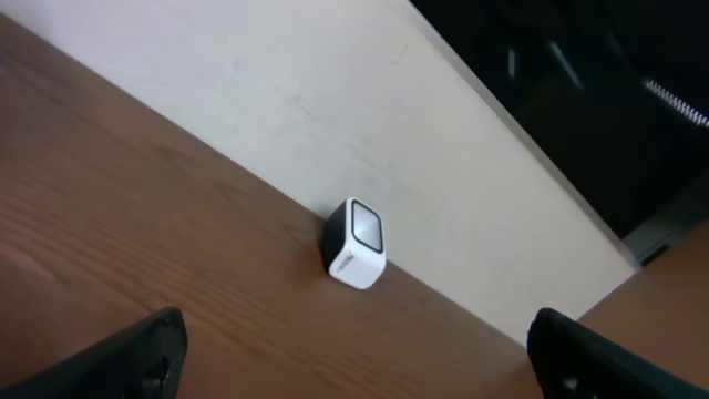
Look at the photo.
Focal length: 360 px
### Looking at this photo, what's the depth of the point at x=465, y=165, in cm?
I'd say 69.6 cm.

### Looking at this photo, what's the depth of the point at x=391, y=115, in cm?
I'd say 61.8 cm.

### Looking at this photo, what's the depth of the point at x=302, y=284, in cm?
I'd say 47.7 cm.

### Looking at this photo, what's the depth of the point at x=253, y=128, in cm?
I'd say 58.5 cm.

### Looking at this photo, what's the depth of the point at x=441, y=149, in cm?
I'd say 66.8 cm.

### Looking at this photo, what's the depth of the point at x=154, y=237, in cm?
I'd say 35.7 cm.

